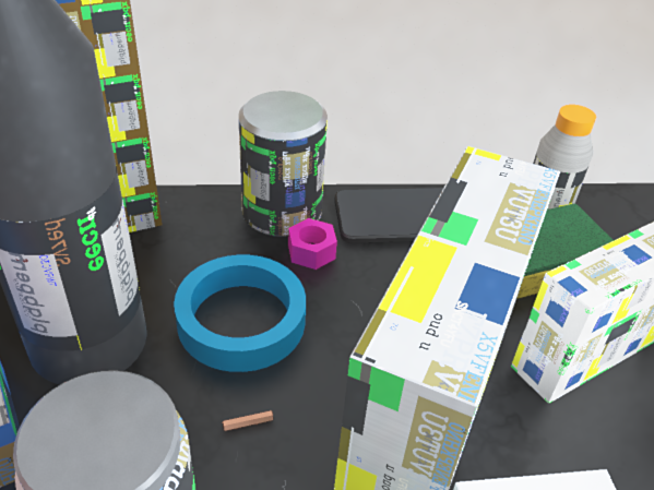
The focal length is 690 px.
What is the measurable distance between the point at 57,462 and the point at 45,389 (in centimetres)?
17.4

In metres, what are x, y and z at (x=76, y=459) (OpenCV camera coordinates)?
(-0.120, 0.103, 0.326)

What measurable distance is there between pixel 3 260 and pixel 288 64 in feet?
6.452

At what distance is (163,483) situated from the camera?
0.332 metres

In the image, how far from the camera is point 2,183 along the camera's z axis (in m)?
0.364

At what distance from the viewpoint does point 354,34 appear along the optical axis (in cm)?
246.8

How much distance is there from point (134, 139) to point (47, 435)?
0.283 meters

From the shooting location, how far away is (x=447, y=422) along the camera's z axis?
12.76 inches

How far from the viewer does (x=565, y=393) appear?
1.658 feet

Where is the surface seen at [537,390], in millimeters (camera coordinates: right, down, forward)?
(152, 105, 504)

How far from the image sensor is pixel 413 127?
79.94 inches

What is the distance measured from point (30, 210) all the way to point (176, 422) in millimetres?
145

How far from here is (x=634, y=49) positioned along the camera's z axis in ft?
8.119

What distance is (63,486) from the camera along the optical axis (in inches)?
12.44
